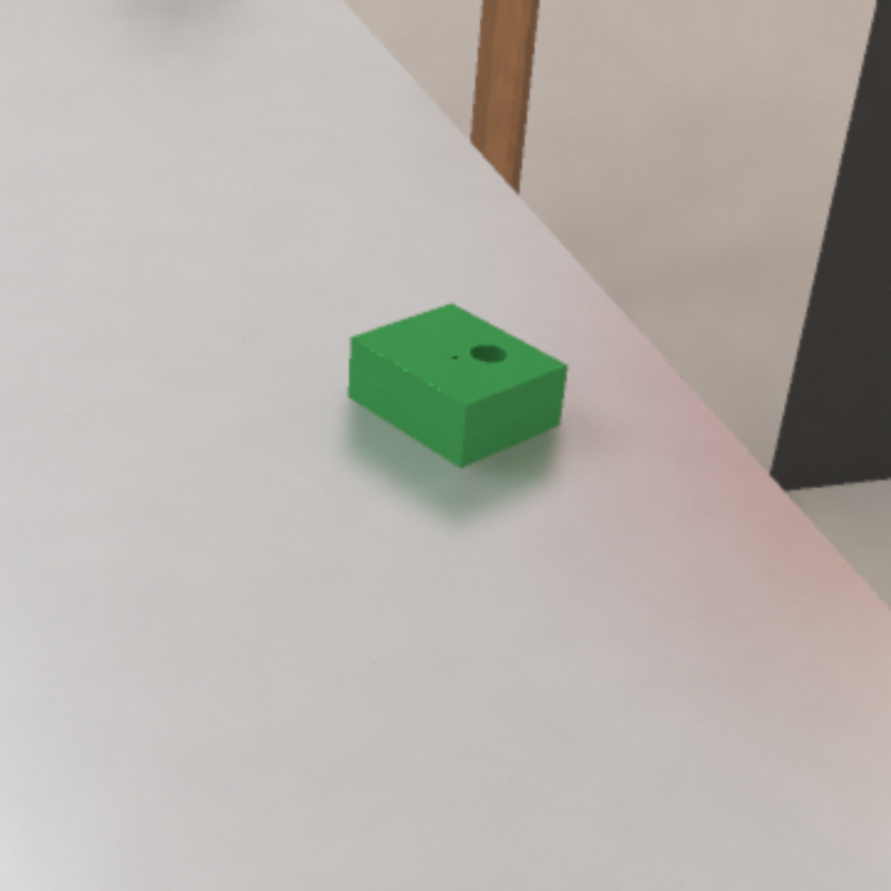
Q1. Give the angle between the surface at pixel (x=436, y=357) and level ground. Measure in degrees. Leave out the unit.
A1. 0

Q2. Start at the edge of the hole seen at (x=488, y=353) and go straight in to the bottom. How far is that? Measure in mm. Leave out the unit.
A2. 12

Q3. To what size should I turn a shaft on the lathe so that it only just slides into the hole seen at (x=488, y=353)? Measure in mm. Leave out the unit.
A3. 24

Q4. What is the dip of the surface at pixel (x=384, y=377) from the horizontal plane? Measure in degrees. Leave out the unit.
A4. 90

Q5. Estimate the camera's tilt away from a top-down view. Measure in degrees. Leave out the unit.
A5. 59

